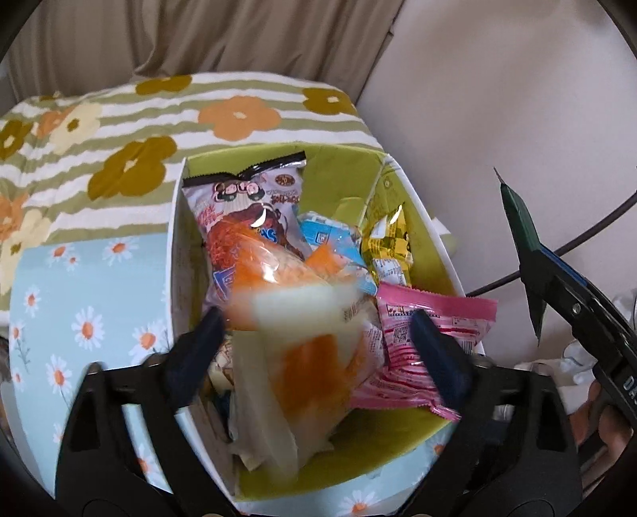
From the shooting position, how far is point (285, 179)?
0.625ft

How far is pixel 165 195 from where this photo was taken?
52.1 cm

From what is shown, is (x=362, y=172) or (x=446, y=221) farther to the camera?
(x=446, y=221)

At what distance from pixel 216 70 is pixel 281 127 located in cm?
65.6

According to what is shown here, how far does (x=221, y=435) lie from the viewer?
0.142m

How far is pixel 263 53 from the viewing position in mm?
918

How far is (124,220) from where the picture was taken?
0.448m

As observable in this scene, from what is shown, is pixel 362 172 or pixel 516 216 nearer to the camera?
pixel 516 216

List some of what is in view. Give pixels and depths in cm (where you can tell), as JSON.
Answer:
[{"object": "pink packet", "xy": [401, 354], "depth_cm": 16.7}, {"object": "cartoon bag", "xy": [246, 206], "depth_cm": 17.1}, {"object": "orange-and-white cake packet", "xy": [303, 318]}, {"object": "yellow packet", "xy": [390, 245], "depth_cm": 26.7}, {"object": "green-lined snack box", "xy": [350, 168], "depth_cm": 30.2}, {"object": "black cable", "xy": [588, 234]}]

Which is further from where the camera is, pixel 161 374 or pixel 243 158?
pixel 243 158

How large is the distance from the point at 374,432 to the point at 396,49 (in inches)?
52.96

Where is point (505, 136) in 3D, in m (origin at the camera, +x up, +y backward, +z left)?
(0.333, -0.524, -0.569)

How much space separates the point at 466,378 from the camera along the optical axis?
0.198 ft

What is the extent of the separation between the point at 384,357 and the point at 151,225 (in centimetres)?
53.9

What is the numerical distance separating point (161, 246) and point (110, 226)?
1.004 feet

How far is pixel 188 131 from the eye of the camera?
0.639 meters

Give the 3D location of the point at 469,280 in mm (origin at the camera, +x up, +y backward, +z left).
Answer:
(-116, -712, -517)

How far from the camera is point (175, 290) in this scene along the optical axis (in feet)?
0.513
